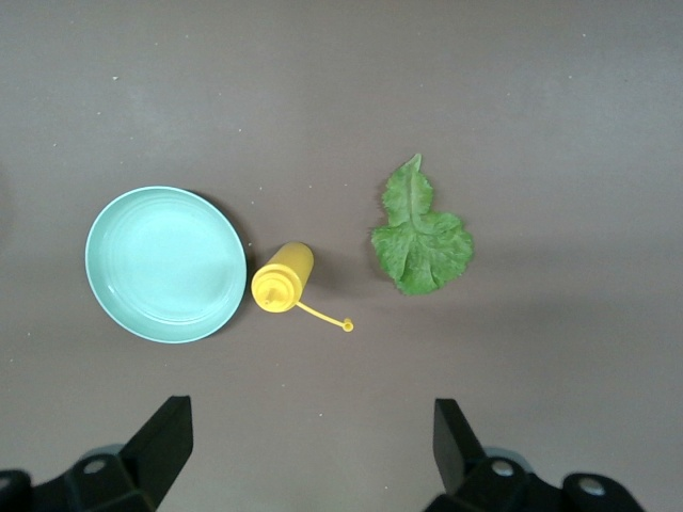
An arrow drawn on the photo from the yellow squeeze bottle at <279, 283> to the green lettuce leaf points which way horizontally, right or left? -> right
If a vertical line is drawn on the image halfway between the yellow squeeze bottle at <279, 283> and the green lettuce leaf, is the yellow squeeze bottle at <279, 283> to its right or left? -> left
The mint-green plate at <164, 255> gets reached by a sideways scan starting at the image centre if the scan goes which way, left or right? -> left
